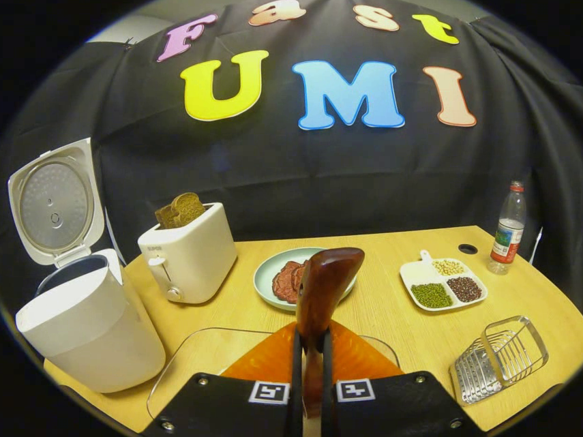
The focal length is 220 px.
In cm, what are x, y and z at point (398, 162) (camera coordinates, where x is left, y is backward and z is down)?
(-34.4, -63.7, -21.2)

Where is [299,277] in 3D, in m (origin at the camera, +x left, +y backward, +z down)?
(-0.015, -0.406, 0.126)

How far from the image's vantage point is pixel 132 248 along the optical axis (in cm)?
83.8

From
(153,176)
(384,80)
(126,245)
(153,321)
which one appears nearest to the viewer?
(153,321)

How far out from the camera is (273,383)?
0.202 feet

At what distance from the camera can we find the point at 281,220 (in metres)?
0.73

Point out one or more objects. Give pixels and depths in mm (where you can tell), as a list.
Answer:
- white toaster (188, 258): 348 mm
- pale green plate (270, 272): 461 mm
- wooden spoon (322, 292): 93 mm
- wire holder (499, 360)
- plastic bottle (508, 230)
- worktop (376, 308): 325 mm

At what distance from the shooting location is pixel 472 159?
0.57m

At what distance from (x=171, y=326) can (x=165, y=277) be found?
0.11m

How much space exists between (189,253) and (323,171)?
0.49 metres

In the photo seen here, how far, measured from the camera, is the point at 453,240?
49.8 cm

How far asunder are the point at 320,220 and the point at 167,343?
59.5 centimetres

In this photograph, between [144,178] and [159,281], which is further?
[144,178]

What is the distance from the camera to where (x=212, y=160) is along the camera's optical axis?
692mm

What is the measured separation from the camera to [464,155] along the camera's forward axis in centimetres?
57.8

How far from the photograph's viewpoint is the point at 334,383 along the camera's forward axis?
0.06 metres

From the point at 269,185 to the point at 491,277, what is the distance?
0.69 metres

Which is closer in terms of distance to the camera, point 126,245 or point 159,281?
point 159,281
